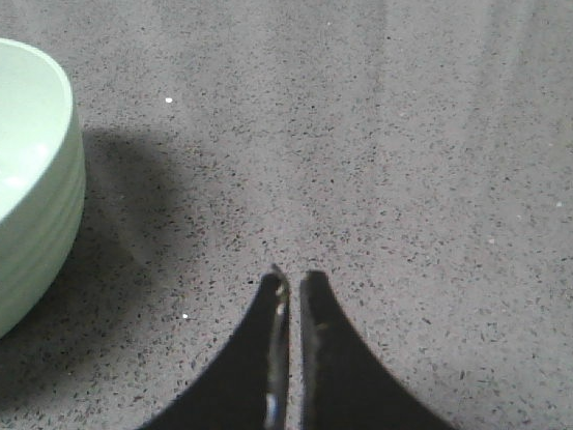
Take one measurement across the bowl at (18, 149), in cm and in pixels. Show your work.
Actual size ≈ 14.0 cm
Edges: (18, 42), (18, 321)
Size in the image = 321 − 42 = 279 px
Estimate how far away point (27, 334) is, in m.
0.252
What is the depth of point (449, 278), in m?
0.257
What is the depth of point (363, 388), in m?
0.070
